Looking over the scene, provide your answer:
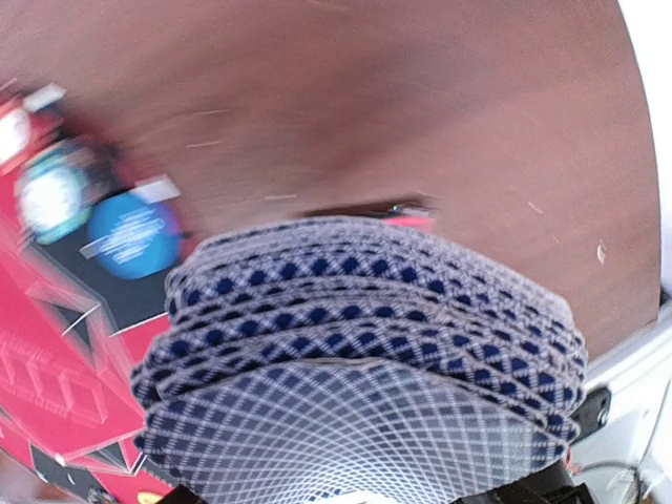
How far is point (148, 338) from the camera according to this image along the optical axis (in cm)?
20.8

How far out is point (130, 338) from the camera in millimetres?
208

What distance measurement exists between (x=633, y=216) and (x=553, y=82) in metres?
0.115

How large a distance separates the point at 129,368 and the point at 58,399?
0.118 m

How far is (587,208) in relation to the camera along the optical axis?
0.187 metres

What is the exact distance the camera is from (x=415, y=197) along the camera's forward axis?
18.2 cm

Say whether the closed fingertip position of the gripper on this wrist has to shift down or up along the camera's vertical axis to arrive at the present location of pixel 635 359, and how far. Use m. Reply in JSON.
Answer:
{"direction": "down", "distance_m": 0.048}

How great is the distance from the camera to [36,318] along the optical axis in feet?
0.665

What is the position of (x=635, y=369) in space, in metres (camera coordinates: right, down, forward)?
(0.278, 0.113, 0.243)

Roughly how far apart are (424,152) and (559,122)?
85 mm

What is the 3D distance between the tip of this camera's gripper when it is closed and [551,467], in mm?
250

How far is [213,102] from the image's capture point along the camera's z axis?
161 millimetres

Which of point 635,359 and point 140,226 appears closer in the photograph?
point 140,226

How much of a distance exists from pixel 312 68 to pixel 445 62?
2.63 inches

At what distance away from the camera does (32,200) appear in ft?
0.479

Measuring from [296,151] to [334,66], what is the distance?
0.152 feet

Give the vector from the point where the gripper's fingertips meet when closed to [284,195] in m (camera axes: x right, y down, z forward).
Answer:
(-0.031, -0.082, 0.088)

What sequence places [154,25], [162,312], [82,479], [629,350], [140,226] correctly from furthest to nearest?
[82,479] > [629,350] > [162,312] > [140,226] > [154,25]

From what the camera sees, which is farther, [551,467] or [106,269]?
[551,467]

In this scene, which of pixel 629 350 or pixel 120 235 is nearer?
pixel 120 235

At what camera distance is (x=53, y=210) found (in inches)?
5.91

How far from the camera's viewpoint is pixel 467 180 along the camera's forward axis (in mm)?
180

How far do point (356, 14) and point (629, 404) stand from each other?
41.1 cm

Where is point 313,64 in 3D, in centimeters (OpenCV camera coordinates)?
(-1.3, -8.9, 15.7)

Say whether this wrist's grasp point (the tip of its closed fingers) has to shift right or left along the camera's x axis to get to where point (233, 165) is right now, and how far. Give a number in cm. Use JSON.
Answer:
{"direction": "left", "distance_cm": 5.6}

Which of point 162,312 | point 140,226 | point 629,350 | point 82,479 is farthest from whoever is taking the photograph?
point 82,479

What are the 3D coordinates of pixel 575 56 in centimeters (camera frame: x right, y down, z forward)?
(13.5, -11.1, 15.3)
